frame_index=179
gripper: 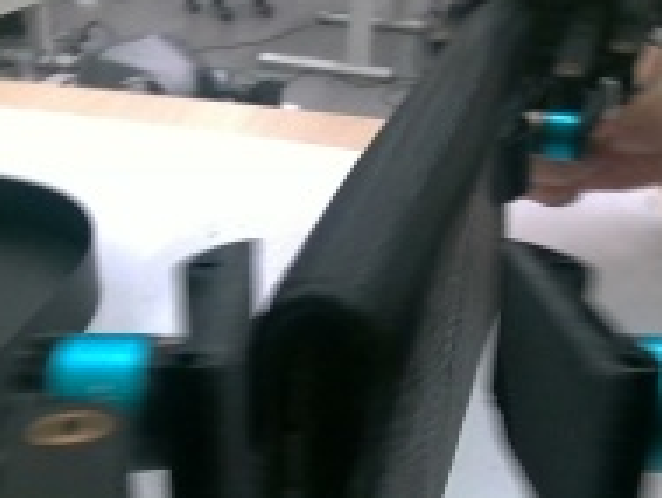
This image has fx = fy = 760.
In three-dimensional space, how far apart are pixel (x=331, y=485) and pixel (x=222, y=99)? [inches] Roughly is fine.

79

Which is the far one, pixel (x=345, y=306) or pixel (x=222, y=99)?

pixel (x=222, y=99)

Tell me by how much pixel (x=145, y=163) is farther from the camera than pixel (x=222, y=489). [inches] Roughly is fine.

16

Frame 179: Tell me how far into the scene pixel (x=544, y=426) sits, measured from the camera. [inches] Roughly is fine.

4

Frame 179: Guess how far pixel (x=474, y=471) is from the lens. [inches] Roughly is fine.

10

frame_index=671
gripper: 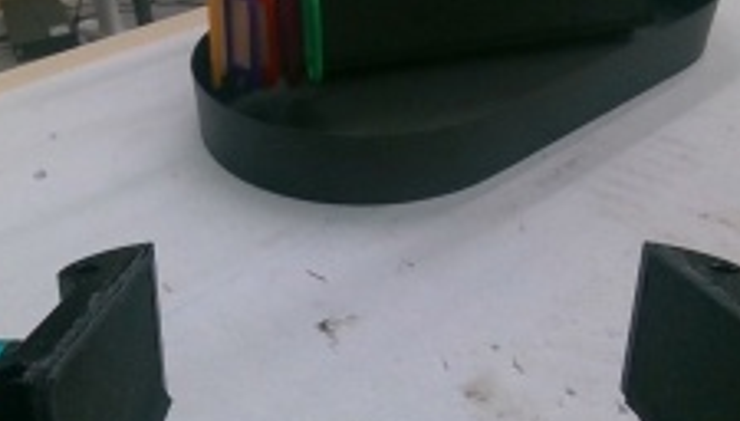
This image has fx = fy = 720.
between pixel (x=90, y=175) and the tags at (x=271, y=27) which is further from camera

tags at (x=271, y=27)

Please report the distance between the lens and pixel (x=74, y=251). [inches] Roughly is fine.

10

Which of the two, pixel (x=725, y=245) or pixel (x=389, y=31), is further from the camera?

pixel (x=389, y=31)

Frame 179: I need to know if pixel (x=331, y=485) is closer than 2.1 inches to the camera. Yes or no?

no

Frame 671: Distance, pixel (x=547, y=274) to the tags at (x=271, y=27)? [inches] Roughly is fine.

7

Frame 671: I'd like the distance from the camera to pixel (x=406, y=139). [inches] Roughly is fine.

10

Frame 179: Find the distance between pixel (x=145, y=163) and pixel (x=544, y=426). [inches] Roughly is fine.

17

